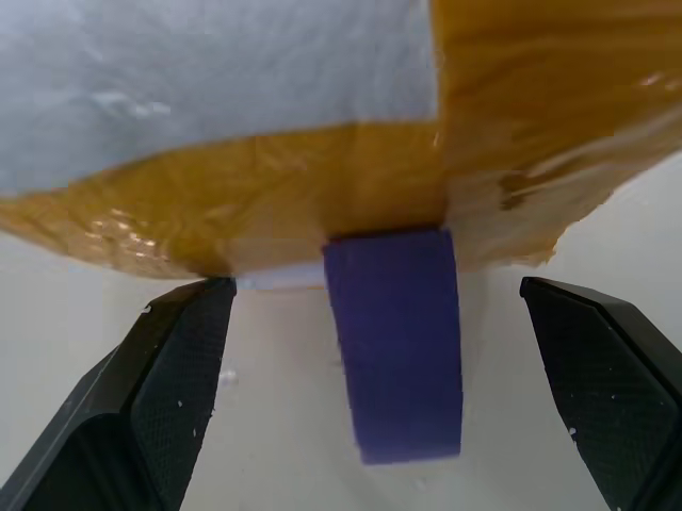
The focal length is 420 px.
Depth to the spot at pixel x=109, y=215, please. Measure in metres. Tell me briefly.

The spot at pixel x=109, y=215 sits 0.067 metres from the camera.

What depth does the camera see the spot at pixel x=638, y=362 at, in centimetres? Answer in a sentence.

The spot at pixel x=638, y=362 is at a depth of 6.4 centimetres.

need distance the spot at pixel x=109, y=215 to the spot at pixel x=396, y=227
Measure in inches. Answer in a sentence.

The actual distance between the spot at pixel x=109, y=215 and the spot at pixel x=396, y=227 is close to 1.9 inches.

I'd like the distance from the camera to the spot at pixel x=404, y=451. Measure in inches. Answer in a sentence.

From where the picture was taken, the spot at pixel x=404, y=451 is about 3.3 inches away.

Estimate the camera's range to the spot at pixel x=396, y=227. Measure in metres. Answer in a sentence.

The estimated depth of the spot at pixel x=396, y=227 from the camera is 0.078 metres.

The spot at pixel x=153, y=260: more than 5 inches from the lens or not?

No

